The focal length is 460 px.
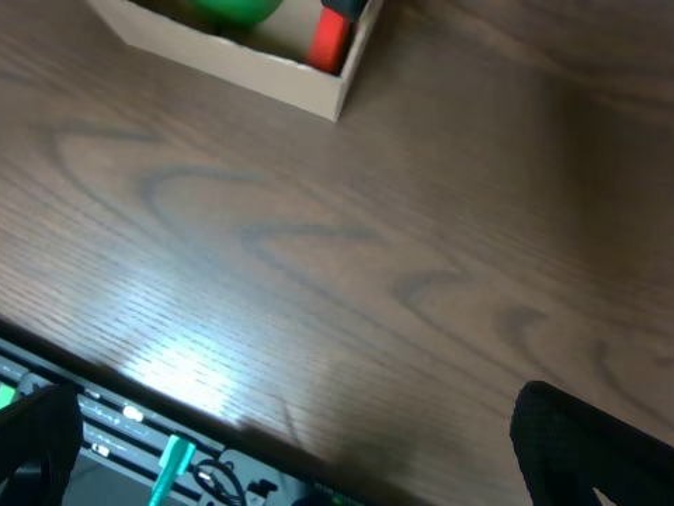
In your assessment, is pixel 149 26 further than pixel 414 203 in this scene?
No

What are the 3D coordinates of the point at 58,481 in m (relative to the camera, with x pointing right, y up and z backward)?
(-0.054, -0.044, -0.083)

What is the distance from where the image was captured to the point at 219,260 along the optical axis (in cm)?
37.8

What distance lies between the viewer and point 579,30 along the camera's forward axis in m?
0.392

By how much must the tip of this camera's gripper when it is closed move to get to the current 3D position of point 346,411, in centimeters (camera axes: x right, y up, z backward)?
(1.6, -9.9, -29.4)

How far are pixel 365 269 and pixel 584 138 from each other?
0.210m

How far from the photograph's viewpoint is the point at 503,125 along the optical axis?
0.390 m

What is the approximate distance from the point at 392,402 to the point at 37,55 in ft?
1.385

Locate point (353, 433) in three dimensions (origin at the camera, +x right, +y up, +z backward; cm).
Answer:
(1.3, -15.3, -39.0)

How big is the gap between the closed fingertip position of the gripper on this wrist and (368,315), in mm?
296

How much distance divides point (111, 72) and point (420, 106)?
26.1 cm

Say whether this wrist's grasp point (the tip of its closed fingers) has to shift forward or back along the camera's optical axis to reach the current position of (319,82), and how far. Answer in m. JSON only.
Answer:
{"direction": "forward", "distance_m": 0.198}

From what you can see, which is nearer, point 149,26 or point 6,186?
point 149,26

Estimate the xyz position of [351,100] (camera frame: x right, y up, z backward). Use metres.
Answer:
(0.011, 0.127, -0.381)

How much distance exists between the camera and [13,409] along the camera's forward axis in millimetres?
73

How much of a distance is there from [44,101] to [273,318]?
10.58 inches

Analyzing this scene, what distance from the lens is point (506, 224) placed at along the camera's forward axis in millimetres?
392

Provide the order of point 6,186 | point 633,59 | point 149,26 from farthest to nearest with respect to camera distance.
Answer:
point 633,59, point 6,186, point 149,26

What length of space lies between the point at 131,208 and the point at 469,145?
289 millimetres

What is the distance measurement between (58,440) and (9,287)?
365 mm

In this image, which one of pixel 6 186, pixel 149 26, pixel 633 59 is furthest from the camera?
pixel 633 59

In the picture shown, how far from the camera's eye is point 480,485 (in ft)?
1.308

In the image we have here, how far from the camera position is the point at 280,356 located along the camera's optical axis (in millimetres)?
384

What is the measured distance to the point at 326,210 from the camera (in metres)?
0.382

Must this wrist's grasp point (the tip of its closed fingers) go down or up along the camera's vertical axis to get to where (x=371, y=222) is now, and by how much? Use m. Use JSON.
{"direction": "up", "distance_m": 0.060}

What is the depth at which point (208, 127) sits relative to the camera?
14.71 inches

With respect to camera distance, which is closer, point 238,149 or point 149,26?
point 149,26
